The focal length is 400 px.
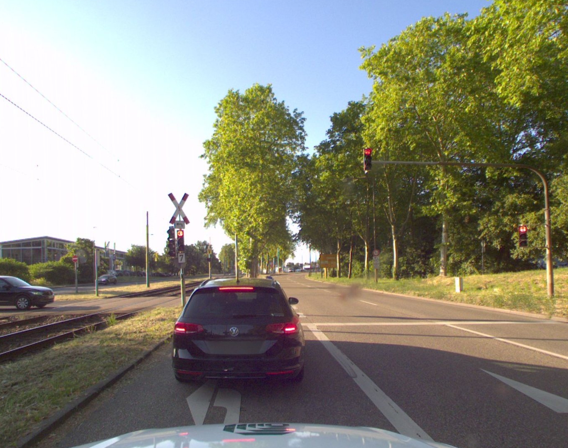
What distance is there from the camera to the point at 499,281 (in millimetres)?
22506

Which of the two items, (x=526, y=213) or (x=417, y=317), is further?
(x=526, y=213)

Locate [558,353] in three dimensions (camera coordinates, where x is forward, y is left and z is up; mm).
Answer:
(7535, -4937, -2345)

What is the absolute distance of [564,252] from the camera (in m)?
28.9

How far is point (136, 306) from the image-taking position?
1748 cm

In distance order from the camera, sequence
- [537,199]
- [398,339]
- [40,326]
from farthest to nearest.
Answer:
[537,199] > [40,326] > [398,339]

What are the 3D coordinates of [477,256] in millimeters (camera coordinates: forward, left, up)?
(42029, -19169, -3370)

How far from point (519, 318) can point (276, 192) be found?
83.9 ft

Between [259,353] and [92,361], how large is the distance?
3.12m

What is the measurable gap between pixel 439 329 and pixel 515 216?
2287 centimetres

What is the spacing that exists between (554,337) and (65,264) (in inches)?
2632

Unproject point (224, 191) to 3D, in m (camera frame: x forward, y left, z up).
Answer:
(43.10, 6.48, 3.28)

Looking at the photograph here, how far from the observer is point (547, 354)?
7390mm

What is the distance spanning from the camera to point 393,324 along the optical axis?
1150cm

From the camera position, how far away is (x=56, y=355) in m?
6.61

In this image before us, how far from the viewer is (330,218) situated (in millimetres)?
68699

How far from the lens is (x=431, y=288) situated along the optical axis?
81.5 feet

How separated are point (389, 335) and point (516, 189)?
1161 inches

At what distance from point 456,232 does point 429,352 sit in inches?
1300

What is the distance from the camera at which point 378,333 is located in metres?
9.76

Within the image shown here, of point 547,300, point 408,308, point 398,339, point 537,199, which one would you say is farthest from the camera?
point 537,199

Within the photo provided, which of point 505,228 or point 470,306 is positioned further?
point 505,228

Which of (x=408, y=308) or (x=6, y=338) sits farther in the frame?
(x=408, y=308)
